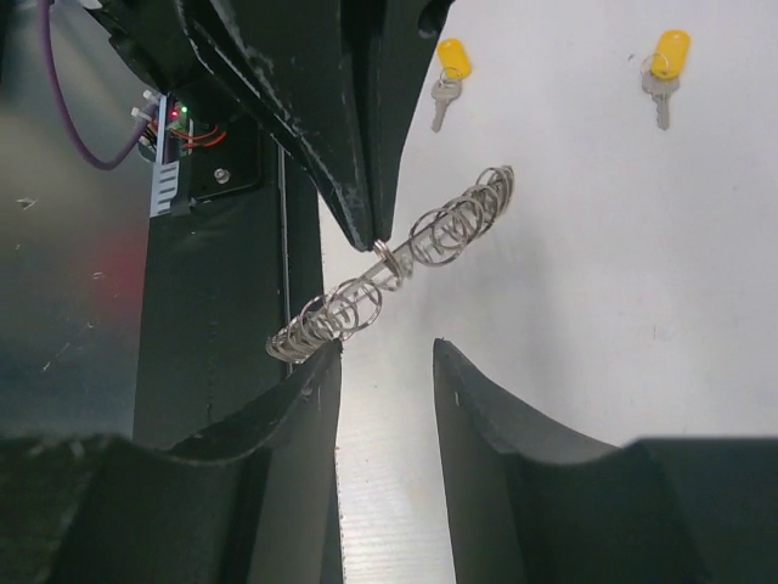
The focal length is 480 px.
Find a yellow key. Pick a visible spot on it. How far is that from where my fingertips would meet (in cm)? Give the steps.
Where the fingertips would meet: at (385, 354), depth ~ 14.9 cm
Yellow key: at (674, 43), depth ~ 36.3 cm
Ahead = object depth - fingertip depth = 36.3 - 14.9 = 21.4 cm
Right of the fingertips ~ 22.1 cm
Down from the fingertips ~ -21.4 cm
Distance = sqrt(ahead**2 + right**2 + down**2) = sqrt(21.4**2 + 22.1**2 + (-21.4)**2) = 37.5 cm
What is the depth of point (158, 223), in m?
0.431
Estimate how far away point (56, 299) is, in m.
0.437
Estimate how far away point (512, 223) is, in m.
0.357
